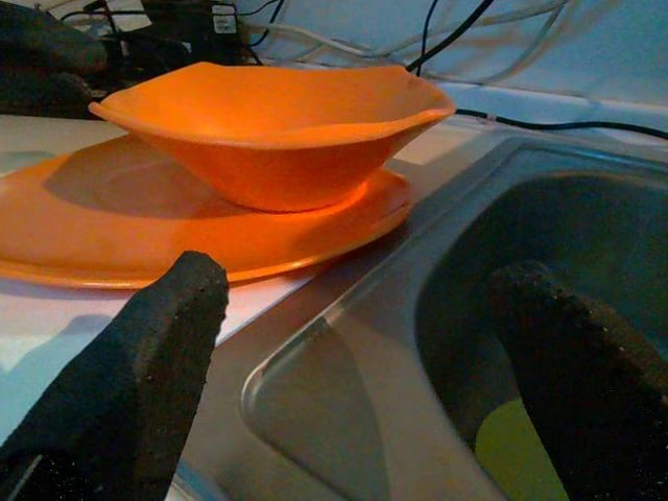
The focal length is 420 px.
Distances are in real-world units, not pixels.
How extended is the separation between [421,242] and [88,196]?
205mm

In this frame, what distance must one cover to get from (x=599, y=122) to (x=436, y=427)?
1.405 feet

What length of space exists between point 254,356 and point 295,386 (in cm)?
2.2

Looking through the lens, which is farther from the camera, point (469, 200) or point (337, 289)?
point (469, 200)

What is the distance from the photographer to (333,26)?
0.547m

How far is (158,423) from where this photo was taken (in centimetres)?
6.6

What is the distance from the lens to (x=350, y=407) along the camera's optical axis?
0.132 meters

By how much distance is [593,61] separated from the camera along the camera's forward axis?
1.362 feet

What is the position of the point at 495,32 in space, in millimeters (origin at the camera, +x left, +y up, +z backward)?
(-172, 228, -442)

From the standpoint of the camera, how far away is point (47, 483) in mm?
51

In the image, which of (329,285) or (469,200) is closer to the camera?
(329,285)

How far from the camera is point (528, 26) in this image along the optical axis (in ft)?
1.386

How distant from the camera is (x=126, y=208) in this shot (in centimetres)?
25.1

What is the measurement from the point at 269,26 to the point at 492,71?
1.041 ft

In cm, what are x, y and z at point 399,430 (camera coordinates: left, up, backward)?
(-1.9, -5.5, -12.4)

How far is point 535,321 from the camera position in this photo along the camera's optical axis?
8.4 cm

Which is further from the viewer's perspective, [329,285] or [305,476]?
[329,285]

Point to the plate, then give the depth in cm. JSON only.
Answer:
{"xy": [157, 219], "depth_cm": 24.2}
